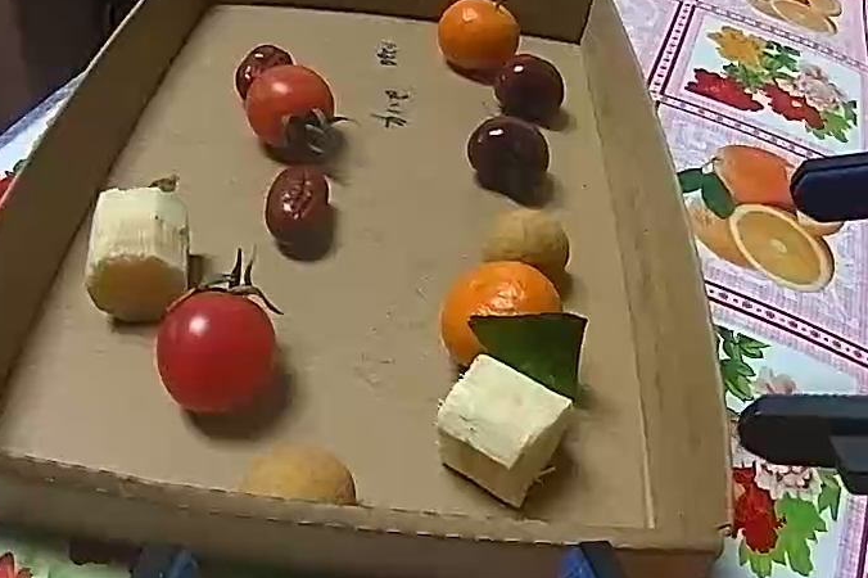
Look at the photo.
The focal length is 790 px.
Q: Measuring each object's horizontal distance from the right edge of the image, which is closer, the smooth red fruit at (213,343) or the tangerine at (498,285)?
A: the tangerine
Q: To slide the tangerine at (498,285) away from the smooth red fruit at (213,343), which way should I push it, left or right, from the camera's view?
A: right
Q: Which way should the cardboard tray at (35,412) slide to get closer to the centre of the photo, right or left?
A: right
